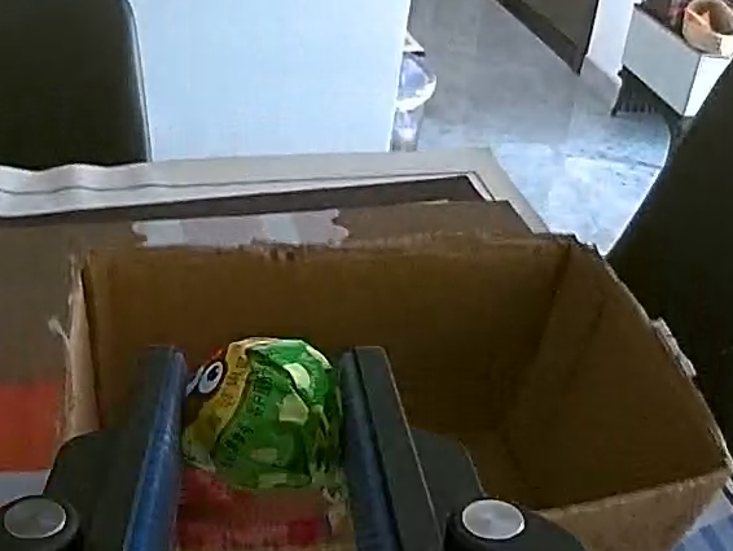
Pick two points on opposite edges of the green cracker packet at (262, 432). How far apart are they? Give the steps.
Physical size ~ 2.3 cm
Opposite edges: (262, 337), (262, 489)
Size in pixels = 489 - 337 = 152 px
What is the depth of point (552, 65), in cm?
289.0
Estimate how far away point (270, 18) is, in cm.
143.1
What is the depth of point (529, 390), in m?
0.392
